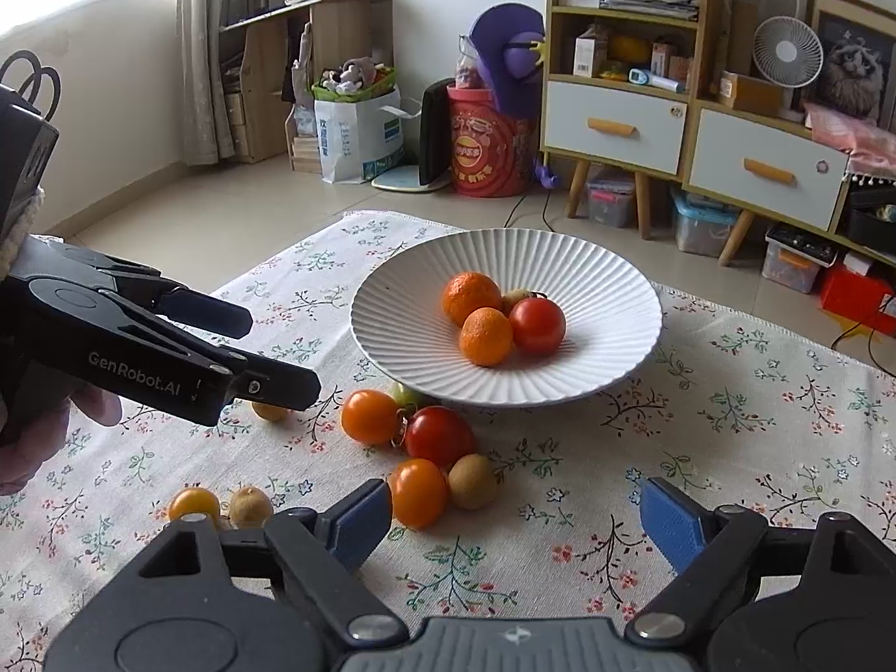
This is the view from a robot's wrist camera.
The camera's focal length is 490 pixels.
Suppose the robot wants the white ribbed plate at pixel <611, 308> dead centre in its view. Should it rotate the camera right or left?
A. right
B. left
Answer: A. right
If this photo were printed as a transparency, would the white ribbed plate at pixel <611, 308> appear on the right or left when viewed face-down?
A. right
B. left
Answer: B. left
